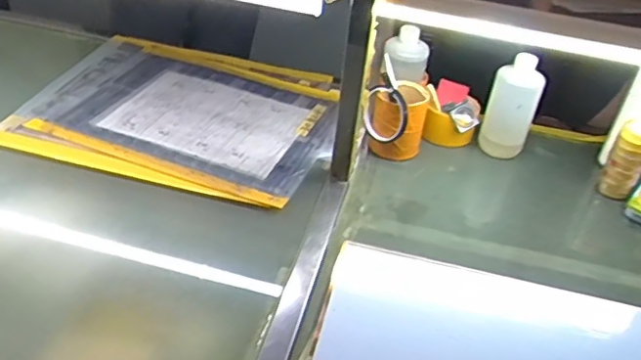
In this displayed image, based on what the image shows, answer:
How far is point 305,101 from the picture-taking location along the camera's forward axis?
3.629 ft

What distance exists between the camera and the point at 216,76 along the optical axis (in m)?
1.12

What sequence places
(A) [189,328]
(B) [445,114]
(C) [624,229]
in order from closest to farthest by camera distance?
(A) [189,328] → (C) [624,229] → (B) [445,114]

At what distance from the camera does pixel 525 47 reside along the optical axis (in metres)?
0.91

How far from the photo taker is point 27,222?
117.4 cm

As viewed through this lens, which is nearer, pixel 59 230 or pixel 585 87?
pixel 585 87

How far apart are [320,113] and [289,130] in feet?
0.28

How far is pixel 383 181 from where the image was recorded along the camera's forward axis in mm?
935

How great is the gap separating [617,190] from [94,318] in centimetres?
80.0

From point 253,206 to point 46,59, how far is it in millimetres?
740

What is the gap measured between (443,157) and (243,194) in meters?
0.37

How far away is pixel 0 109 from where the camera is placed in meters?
1.40

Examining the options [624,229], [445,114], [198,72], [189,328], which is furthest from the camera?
[198,72]

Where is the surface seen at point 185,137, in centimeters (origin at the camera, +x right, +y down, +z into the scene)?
(-22.0, -6.9, 95.3)

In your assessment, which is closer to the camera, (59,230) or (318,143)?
(318,143)

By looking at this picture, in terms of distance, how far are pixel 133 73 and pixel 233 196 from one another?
40.4cm

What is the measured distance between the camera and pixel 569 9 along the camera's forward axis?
79.1 centimetres

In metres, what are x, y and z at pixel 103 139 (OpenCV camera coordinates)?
(-0.345, -0.064, 0.932)

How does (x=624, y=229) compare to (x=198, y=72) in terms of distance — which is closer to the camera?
(x=624, y=229)

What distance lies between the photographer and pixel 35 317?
689 millimetres

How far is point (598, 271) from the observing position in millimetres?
807

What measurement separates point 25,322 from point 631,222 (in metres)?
0.85

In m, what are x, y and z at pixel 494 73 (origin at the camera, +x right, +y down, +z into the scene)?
(0.301, -0.183, 1.014)
